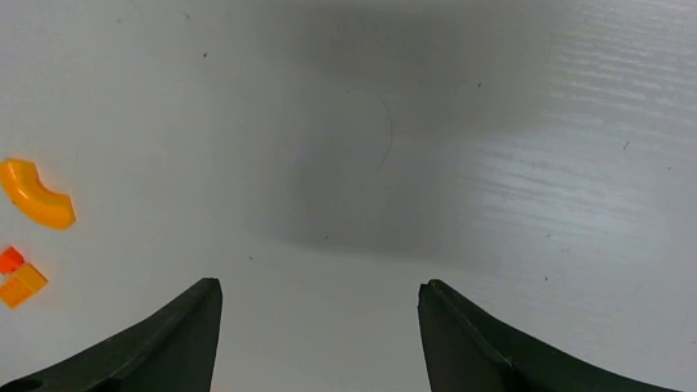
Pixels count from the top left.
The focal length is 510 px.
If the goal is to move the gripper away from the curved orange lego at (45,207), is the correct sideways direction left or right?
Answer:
right
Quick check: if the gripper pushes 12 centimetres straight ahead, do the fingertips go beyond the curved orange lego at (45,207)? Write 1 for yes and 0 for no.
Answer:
1
